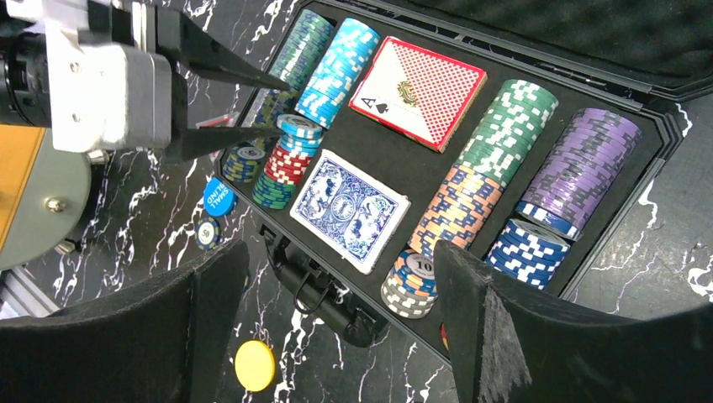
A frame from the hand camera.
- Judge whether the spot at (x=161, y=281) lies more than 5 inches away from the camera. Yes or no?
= No
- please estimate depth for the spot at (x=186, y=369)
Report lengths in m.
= 0.096
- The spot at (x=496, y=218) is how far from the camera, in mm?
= 246
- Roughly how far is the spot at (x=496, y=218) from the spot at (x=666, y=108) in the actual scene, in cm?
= 11.7
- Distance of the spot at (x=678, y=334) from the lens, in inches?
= 1.6
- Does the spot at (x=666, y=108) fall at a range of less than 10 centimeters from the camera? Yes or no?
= No
